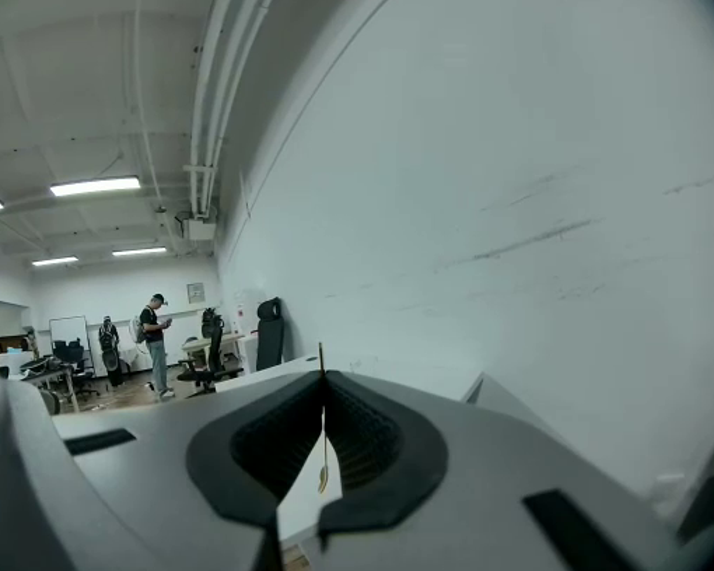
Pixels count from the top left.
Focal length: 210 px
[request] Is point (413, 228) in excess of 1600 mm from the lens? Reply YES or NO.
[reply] NO
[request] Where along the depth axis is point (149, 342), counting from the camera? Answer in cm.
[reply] around 265 cm
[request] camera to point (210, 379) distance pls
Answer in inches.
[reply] around 86 in
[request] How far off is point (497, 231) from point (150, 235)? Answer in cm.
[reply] around 614 cm
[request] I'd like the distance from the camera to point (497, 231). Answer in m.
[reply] around 0.47 m
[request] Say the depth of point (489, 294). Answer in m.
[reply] around 0.52 m
